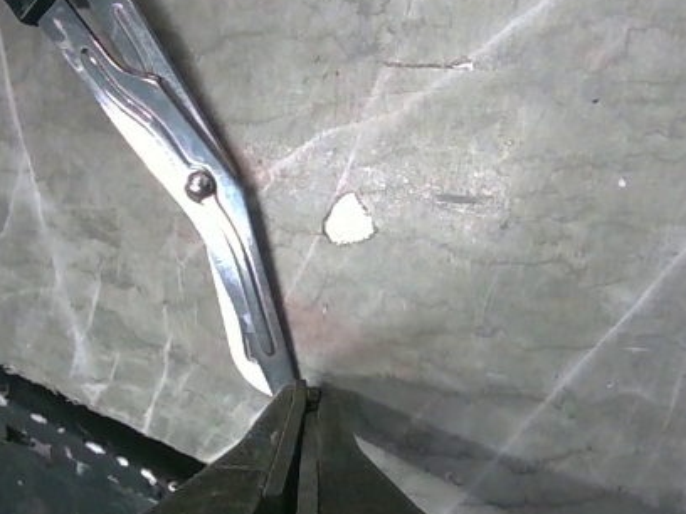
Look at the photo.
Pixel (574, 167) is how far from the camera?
about 11.1cm
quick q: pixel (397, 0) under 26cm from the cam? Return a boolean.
true
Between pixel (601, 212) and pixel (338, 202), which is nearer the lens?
pixel (601, 212)
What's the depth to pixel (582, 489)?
about 12.8cm
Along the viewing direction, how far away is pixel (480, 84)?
about 11.4cm
